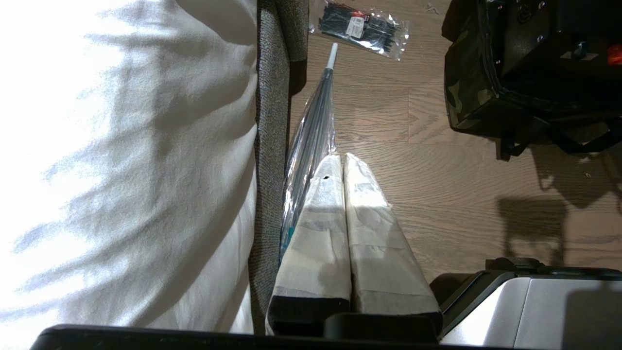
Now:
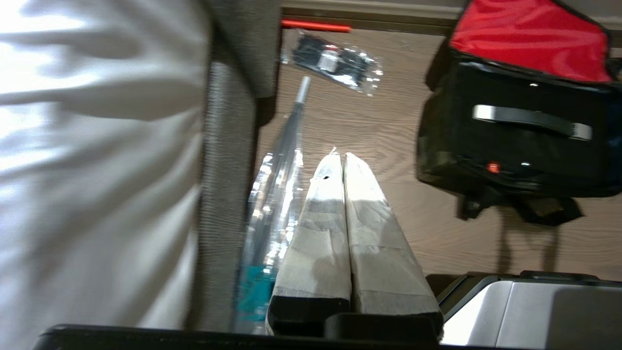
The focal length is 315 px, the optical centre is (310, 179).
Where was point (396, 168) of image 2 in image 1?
[429, 129]
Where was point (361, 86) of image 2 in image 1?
[389, 50]
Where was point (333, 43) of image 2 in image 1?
[359, 10]
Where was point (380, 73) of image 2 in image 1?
[407, 36]
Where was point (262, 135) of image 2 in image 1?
[294, 104]
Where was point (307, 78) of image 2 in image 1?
[335, 44]
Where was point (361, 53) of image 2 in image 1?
[388, 18]
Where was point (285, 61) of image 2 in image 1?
[312, 30]
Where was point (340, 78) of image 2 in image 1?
[368, 44]
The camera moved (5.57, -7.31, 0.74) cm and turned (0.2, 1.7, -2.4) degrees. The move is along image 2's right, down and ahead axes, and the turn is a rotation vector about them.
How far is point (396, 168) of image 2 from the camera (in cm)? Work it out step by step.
In image 1: (429, 129)
Lens distortion: small
Without the rotation = (429, 129) rotated by (-0.2, -1.7, 2.4) degrees = (420, 135)
Disparity in y = 135 - 168 = -33 px
Pixels from centre = 135 - 179 = -44 px
Depth = (focal length * move down - pixels from centre * move ahead) / disparity = (315 * (-7.31) - (-44) * 0.74) / (-33) = (-2302.65 - (-32.56)) / (-33) = -2270.09 / (-33) = 68.8 cm
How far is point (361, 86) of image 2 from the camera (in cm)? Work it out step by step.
In image 1: (389, 50)
Lens distortion: small
Without the rotation = (389, 50) rotated by (-0.2, -1.7, 2.4) degrees = (384, 55)
Disparity in y = 55 - 86 = -31 px
Pixels from centre = 55 - 179 = -124 px
Depth = (focal length * move down - pixels from centre * move ahead) / disparity = (315 * (-7.31) - (-124) * 0.74) / (-31) = (-2302.65 - (-91.76)) / (-31) = -2210.89 / (-31) = 71.3 cm
